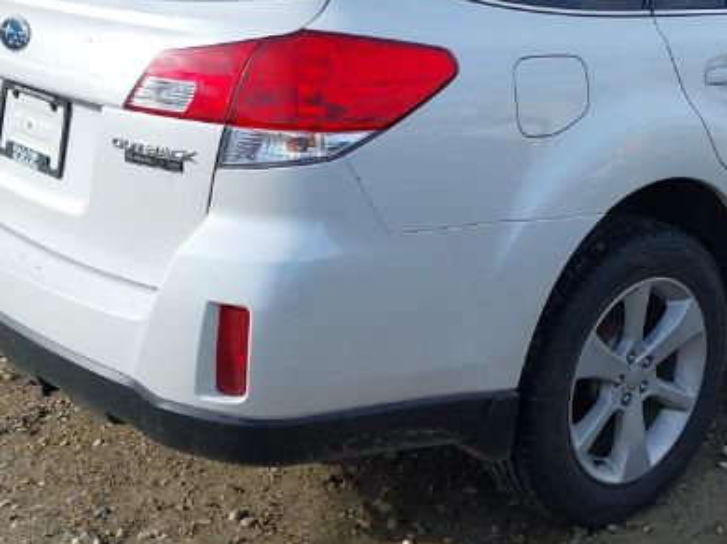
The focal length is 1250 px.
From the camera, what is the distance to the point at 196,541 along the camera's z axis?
3.16 metres

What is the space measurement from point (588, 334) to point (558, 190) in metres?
0.38

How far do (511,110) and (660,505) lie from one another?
1.24 metres

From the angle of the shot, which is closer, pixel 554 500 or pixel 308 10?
pixel 308 10

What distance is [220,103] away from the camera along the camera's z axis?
7.99 ft

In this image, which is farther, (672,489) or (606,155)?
(672,489)

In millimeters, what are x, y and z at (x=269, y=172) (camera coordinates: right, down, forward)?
(-178, -191, 2400)

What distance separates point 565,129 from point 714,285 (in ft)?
2.44

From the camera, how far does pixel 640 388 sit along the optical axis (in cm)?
308

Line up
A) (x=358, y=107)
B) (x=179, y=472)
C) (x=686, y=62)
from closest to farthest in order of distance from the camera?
(x=358, y=107)
(x=686, y=62)
(x=179, y=472)

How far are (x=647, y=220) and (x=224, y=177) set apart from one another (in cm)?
111

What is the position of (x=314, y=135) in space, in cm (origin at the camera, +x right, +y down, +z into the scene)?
(-9, -26, 239)

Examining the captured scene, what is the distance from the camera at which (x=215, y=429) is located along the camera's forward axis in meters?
2.52

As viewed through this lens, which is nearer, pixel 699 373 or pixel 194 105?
pixel 194 105

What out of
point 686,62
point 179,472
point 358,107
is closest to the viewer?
point 358,107

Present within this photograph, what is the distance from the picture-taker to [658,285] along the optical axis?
3.05m

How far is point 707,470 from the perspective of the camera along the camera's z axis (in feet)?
11.2

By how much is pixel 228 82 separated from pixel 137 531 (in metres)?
1.30

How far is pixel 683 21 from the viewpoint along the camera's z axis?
300cm

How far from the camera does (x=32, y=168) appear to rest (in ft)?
9.64

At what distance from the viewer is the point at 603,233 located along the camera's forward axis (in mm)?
2894

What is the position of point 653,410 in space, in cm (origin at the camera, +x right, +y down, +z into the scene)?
(76, 36, 324)

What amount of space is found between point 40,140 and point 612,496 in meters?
1.60
